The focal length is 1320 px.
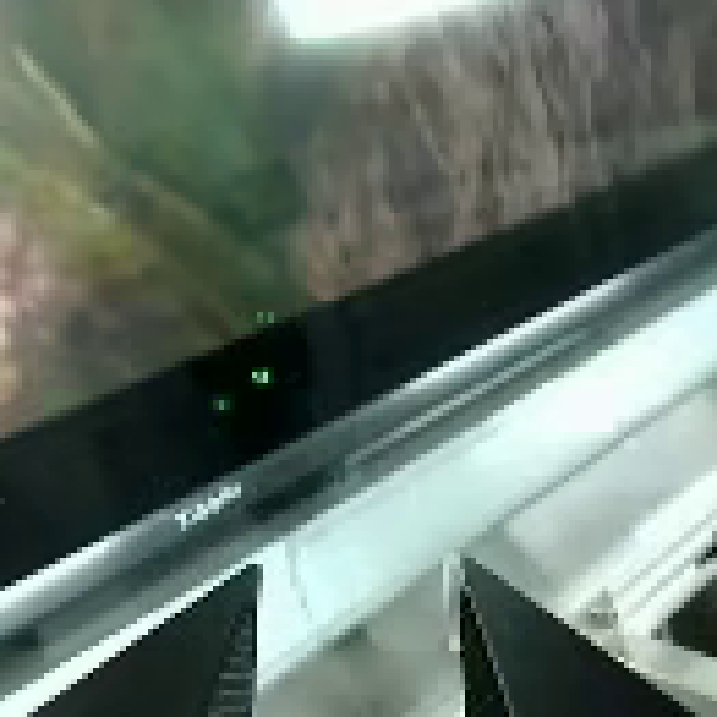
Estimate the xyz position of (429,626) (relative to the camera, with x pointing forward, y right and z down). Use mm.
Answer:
(476, 26, 98)

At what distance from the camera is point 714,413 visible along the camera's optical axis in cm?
62.9

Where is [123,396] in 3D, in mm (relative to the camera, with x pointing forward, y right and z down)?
(416, -74, 12)

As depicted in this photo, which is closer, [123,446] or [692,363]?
[123,446]

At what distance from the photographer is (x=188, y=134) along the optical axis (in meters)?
0.442

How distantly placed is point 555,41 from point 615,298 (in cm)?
11.8

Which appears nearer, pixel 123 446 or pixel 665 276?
pixel 123 446

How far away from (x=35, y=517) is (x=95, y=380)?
0.155ft

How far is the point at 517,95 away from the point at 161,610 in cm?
28.0

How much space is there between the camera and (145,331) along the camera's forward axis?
0.423 meters

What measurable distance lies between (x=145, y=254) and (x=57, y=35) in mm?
72

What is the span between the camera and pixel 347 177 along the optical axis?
0.493 m

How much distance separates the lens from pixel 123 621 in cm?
40.1

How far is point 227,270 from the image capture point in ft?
1.475

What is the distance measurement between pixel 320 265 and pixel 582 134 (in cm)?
17.8

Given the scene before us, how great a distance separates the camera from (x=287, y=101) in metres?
0.473

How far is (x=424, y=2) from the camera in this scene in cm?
52.7

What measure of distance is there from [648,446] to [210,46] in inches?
10.58

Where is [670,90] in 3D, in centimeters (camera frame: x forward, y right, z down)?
(65.1, 15.3, -13.2)

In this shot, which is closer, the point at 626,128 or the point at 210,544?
the point at 210,544

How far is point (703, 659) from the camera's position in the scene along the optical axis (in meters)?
0.460
